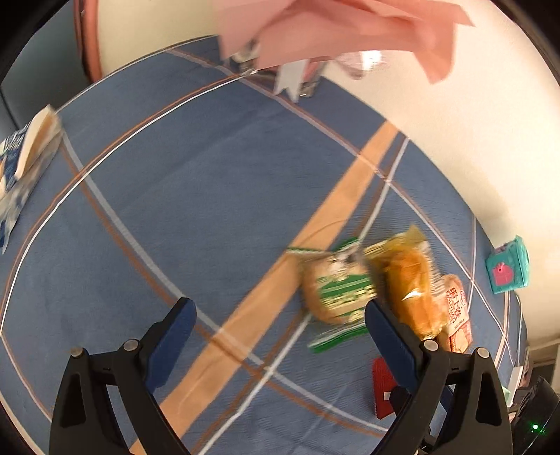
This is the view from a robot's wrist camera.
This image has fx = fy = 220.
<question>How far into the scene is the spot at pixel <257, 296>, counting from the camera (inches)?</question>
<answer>Around 5.6 in</answer>
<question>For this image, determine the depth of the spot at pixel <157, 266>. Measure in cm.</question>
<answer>Around 13.1 cm</answer>
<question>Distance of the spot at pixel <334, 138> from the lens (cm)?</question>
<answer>Around 22.2 cm</answer>
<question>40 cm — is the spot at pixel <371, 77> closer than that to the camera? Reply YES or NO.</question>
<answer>YES</answer>
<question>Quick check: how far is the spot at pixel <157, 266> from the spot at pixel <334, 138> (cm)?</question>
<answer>Around 21.8 cm</answer>
